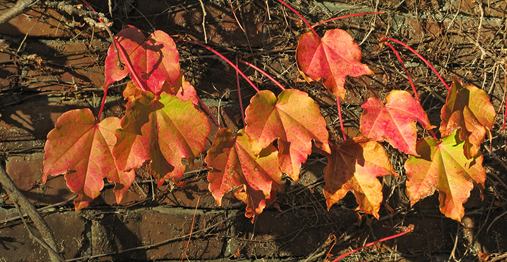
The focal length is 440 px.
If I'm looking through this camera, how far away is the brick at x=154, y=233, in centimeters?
~74.1 cm

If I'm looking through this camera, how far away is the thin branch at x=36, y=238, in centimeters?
~61.4 cm

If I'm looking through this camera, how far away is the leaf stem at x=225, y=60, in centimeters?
~71.2 cm

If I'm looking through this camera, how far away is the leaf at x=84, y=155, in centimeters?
~58.8 cm

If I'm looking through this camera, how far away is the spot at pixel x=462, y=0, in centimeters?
~80.2 cm

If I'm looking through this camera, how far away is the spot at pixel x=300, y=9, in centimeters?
~76.1 cm

